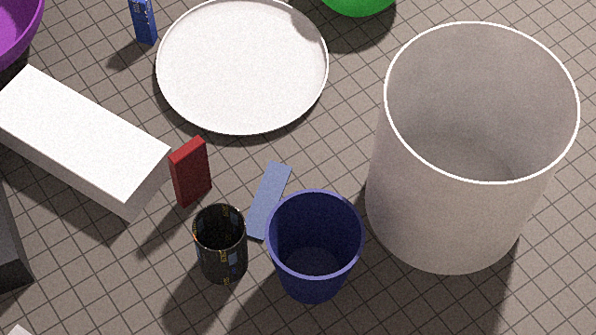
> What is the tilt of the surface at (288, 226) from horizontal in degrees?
82 degrees
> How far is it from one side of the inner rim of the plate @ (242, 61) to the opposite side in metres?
0.153m
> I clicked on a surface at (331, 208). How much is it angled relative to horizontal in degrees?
82 degrees
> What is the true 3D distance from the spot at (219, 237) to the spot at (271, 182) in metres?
0.068m
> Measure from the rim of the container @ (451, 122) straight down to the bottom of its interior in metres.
0.151m
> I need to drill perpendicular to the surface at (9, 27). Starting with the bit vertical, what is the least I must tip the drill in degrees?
0 degrees
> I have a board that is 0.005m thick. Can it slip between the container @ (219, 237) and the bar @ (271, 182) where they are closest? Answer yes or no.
yes
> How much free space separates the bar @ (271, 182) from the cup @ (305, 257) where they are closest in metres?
0.022m
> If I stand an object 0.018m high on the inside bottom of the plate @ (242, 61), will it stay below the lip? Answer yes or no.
no
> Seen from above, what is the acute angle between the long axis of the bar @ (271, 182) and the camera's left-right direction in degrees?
71 degrees
